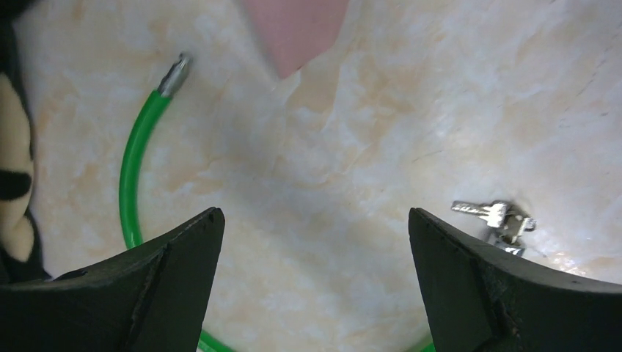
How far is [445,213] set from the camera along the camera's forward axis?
0.220 meters

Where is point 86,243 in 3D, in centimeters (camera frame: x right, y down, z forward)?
(-21.4, 6.2, 29.2)

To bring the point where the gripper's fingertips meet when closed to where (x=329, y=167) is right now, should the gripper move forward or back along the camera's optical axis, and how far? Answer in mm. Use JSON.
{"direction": "forward", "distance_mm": 72}

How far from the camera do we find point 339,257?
249 millimetres

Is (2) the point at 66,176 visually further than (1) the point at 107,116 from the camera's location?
Yes

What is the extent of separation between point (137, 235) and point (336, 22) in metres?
0.238

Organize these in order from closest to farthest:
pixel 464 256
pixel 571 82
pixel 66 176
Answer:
pixel 464 256, pixel 571 82, pixel 66 176

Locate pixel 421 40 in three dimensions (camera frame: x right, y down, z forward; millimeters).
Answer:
(61, -78, 182)

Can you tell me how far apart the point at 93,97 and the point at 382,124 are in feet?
0.694

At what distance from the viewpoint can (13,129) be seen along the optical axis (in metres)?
0.233

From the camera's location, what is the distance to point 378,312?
26.4 cm

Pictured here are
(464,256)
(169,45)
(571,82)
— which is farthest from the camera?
(169,45)

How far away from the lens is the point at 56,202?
279 millimetres

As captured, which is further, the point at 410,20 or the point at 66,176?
the point at 66,176

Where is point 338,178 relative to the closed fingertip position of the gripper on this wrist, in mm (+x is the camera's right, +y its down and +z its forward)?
(16, -18, 74)

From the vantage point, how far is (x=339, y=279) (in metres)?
0.258

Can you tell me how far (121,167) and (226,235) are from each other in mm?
100

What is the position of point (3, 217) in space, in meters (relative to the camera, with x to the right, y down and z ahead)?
(-0.251, 0.033, 0.252)

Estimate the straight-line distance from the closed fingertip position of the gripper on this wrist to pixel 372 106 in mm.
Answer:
89

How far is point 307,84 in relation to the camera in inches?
7.96

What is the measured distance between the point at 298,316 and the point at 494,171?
0.198 metres

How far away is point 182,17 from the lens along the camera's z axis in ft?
0.656

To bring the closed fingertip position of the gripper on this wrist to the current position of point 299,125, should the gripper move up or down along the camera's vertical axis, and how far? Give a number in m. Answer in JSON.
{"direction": "up", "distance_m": 0.053}

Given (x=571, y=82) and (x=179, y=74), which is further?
(x=179, y=74)

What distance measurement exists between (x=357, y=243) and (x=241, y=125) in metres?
0.122

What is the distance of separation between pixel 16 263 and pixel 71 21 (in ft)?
0.745

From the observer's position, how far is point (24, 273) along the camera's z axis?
0.301 meters
